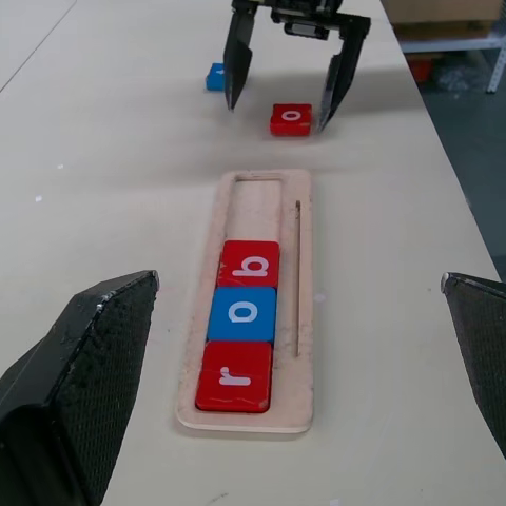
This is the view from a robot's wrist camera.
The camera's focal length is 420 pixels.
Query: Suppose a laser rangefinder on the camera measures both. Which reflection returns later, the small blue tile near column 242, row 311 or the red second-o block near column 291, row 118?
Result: the red second-o block
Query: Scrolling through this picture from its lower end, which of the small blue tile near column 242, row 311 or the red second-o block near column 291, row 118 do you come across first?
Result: the small blue tile
